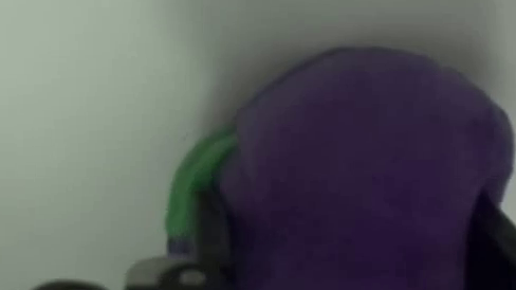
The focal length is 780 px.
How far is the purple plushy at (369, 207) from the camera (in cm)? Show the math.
Real size ≈ 6.0 cm
Opposite edges: (243, 103), (464, 286)
Size in pixels = √((464 - 243)² + (286 - 103)²) = 287 px
Distance from the camera = focal length · real size / size in pixels = 780 · 6.0 / 287 = 16.3 cm
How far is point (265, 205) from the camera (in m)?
0.156
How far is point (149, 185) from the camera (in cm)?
20.5
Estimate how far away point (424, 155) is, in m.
0.156
